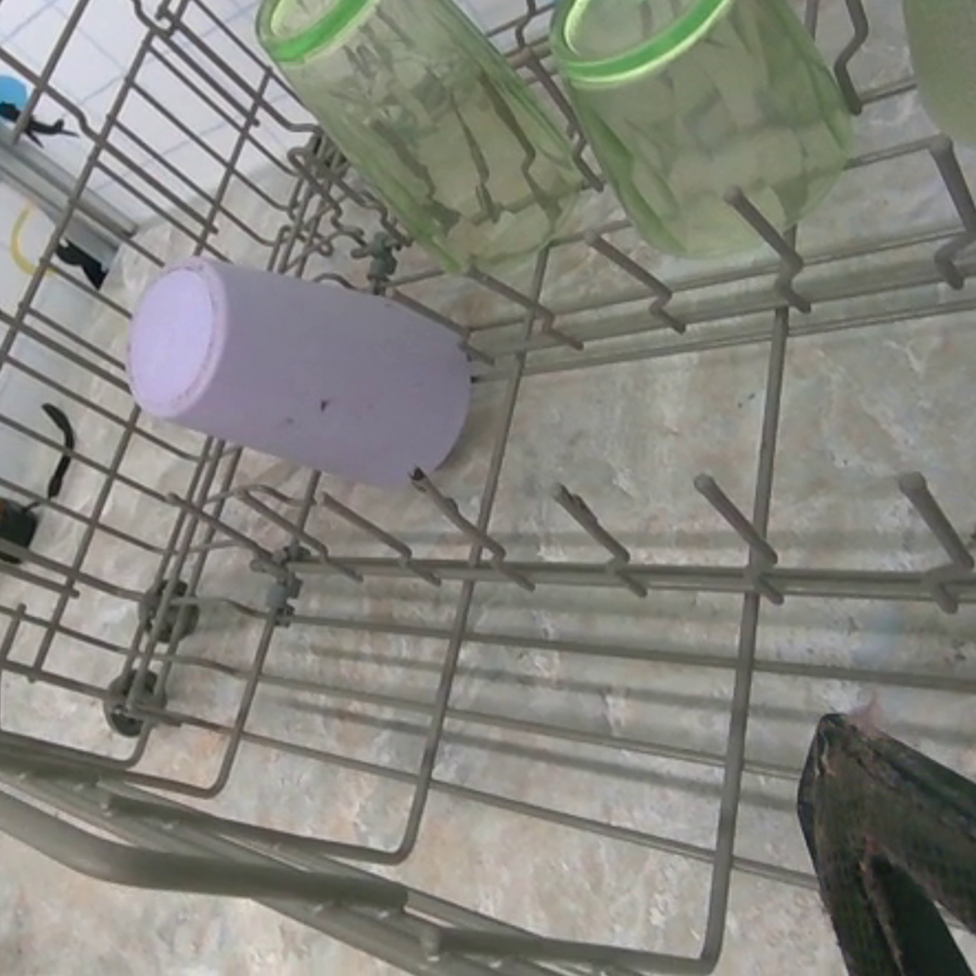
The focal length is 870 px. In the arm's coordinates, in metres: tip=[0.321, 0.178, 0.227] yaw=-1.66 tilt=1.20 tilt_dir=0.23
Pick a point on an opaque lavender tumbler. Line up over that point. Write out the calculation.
Opaque lavender tumbler: pixel (324, 377)
Where the gripper would land: (903, 949)
Offset right in the picture ≈ -0.110 m
Offset up in the picture ≈ 0.185 m
Picture right, in the arm's axes = (cos(yaw), sin(yaw)) = (cos(-1.66), sin(-1.66)) = (-0.089, -0.996)
Picture up, in the arm's axes = (-sin(yaw), cos(yaw)) = (0.996, -0.089)
Move = offset right · picture right + offset up · picture up = -0.110 · (-0.089, -0.996) + 0.185 · (0.996, -0.089) = (0.194, 0.093) m
Goal = tip + move = (0.321, 0.178) + (0.194, 0.093) = (0.515, 0.271) m
Length of the move = √(0.194² + 0.093²) = 0.215 m
Lined up before the move (within 0.02 m)? 0.215 ≥ 0.02, so no
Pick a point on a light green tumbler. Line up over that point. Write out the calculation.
Light green tumbler: pixel (701, 87)
Where the gripper would land: (903, 949)
Offset right in the picture ≈ 0.045 m (as if seen from straight overhead; perspective puts the point's pixel left of the landing spot)
Offset up in the picture ≈ 0.217 m
Picture right, in the arm's axes = (cos(yaw), sin(yaw)) = (cos(-1.66), sin(-1.66)) = (-0.089, -0.996)
Picture up, in the arm's axes = (-sin(yaw), cos(yaw)) = (0.996, -0.089)
Move = offset right · picture right + offset up · picture up = 0.045 · (-0.089, -0.996) + 0.217 · (0.996, -0.089) = (0.212, -0.064) m
Goal = tip + move = (0.321, 0.178) + (0.212, -0.064) = (0.533, 0.114) m
Length of the move = √(0.212² + (-0.064)²) = 0.221 m
Lined up before the move (within 0.02 m)? 0.221 ≥ 0.02, so no
